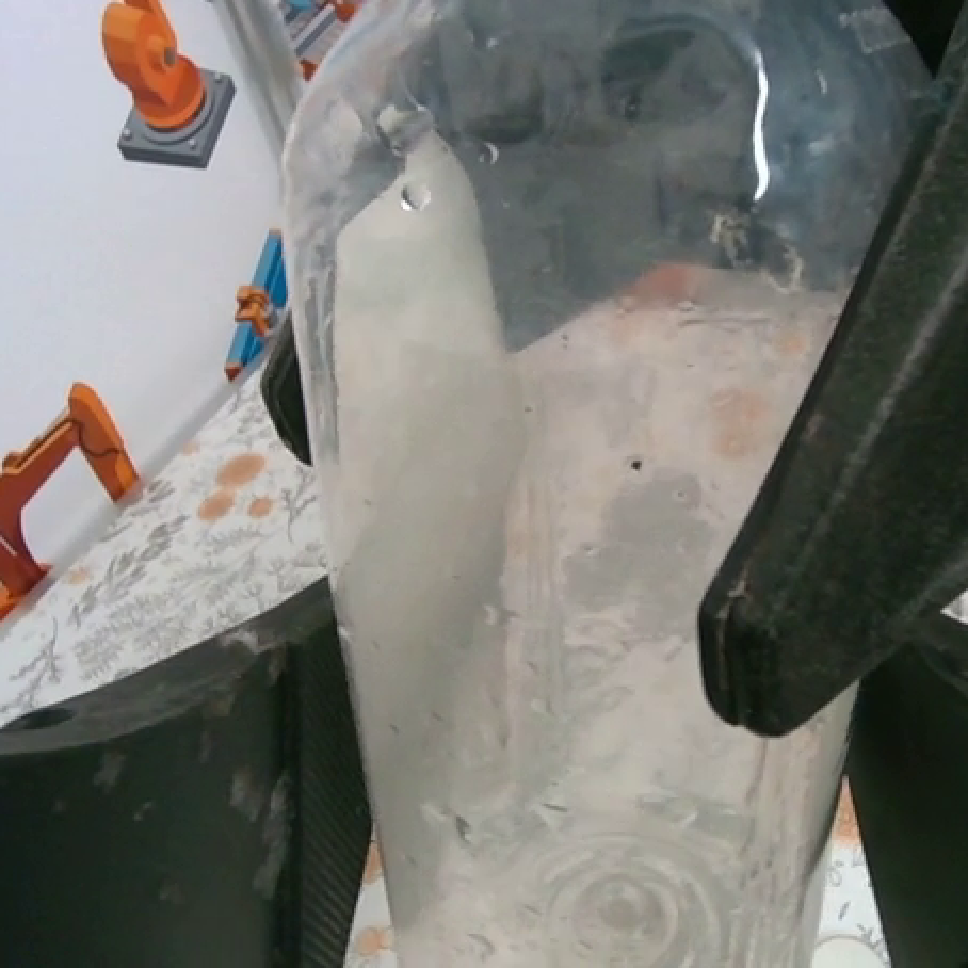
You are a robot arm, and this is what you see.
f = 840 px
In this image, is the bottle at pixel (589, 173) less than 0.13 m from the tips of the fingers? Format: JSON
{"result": true}
